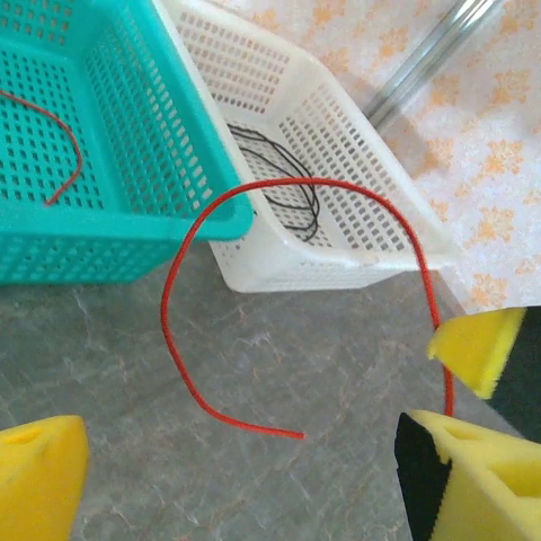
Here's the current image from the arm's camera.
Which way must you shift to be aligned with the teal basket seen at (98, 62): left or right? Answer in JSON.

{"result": "left"}

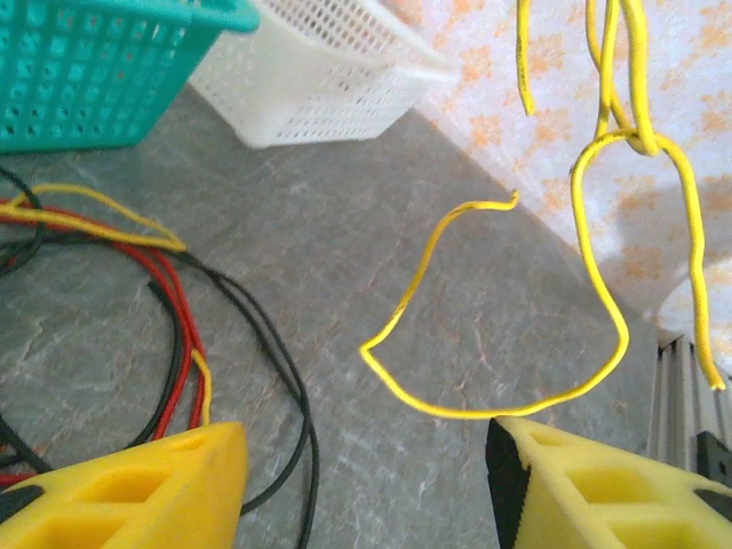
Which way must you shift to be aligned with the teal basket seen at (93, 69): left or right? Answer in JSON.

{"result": "left"}

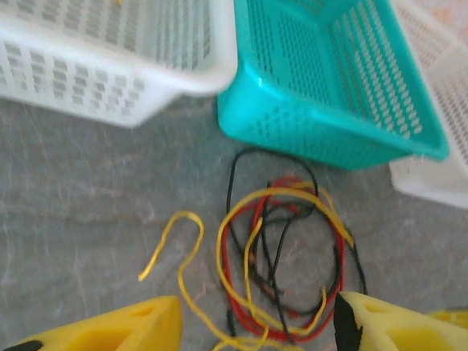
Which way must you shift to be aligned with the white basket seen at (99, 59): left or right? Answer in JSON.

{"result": "left"}

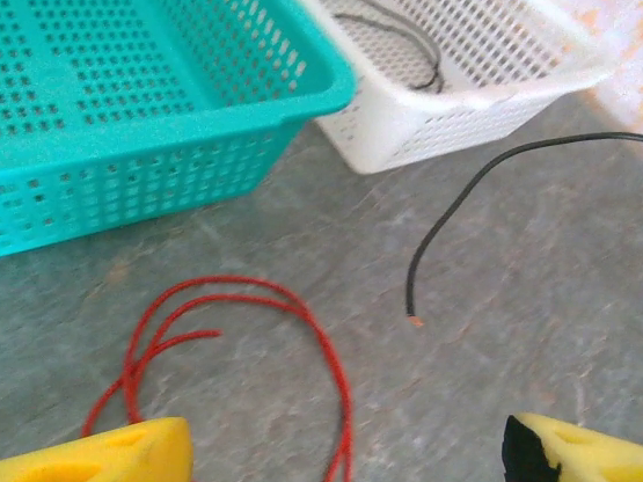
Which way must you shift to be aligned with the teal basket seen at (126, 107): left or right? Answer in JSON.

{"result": "left"}

